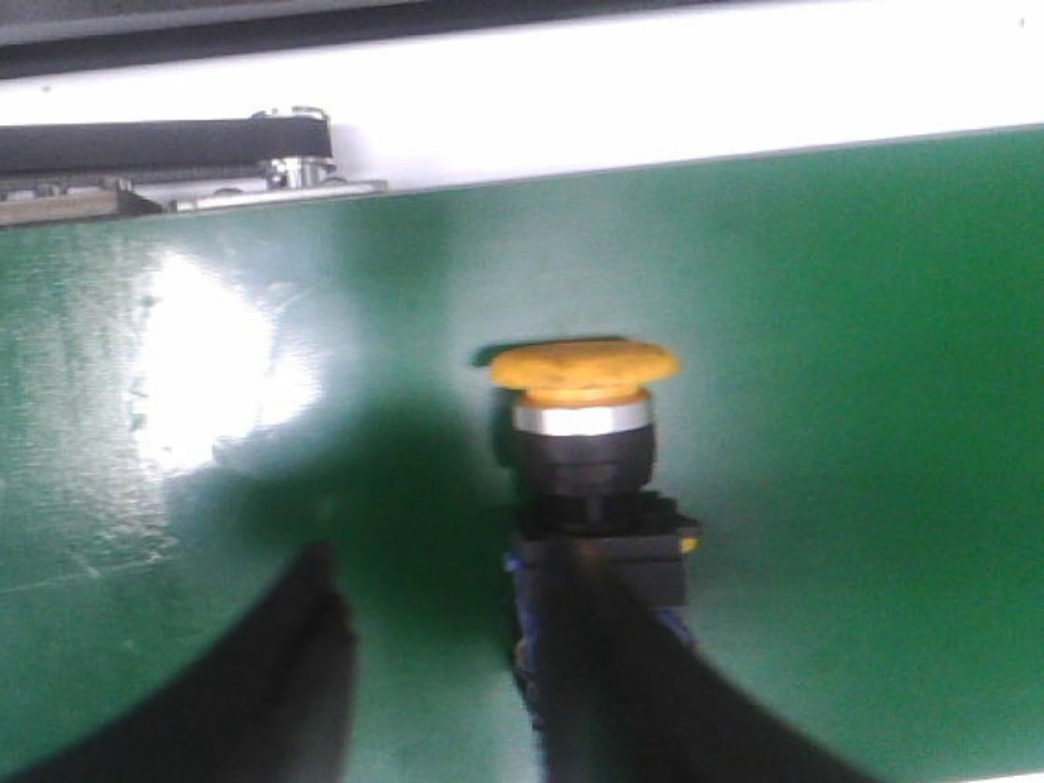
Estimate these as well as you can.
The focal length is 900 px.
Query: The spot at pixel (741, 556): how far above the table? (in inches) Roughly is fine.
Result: It's 0 in up.
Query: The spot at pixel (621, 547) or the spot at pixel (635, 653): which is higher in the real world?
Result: The spot at pixel (635, 653) is higher.
